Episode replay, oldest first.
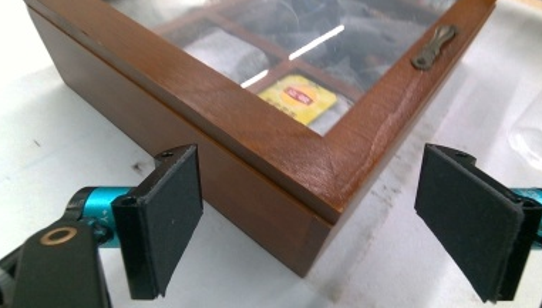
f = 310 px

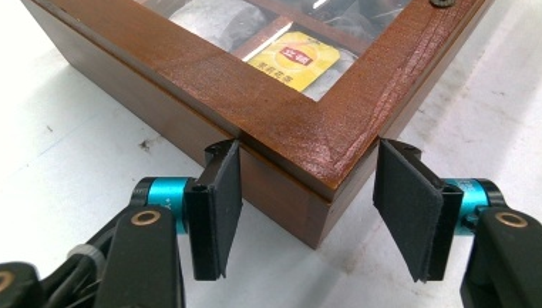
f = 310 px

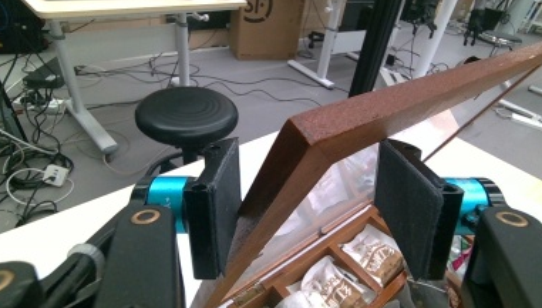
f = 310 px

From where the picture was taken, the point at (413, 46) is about 304cm away.
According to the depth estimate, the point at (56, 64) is 202cm from the camera.
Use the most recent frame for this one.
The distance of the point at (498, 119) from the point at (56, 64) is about 302cm.
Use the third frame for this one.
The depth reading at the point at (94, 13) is 103cm.
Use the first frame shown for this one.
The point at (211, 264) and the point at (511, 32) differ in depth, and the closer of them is the point at (211, 264).
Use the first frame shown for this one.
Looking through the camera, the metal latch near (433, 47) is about 16cm away.
